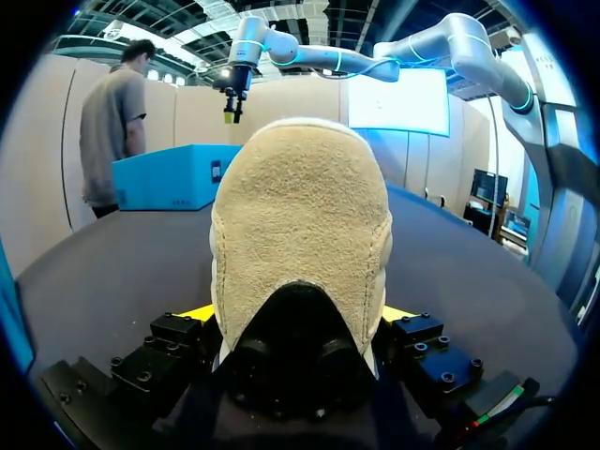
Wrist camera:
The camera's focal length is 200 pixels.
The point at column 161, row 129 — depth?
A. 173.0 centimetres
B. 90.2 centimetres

A.

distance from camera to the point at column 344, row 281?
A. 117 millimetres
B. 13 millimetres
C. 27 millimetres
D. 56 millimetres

D.

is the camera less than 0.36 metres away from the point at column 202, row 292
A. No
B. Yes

B.

